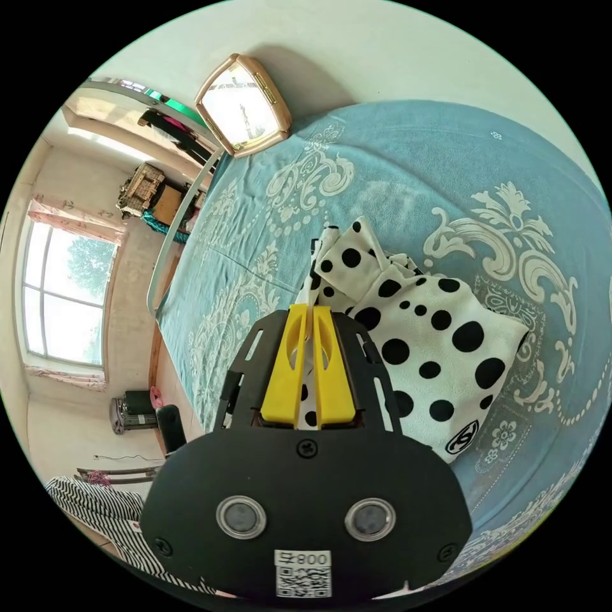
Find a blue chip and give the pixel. Not visible.
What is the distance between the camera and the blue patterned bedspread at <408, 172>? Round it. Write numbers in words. Twenty-four centimetres.
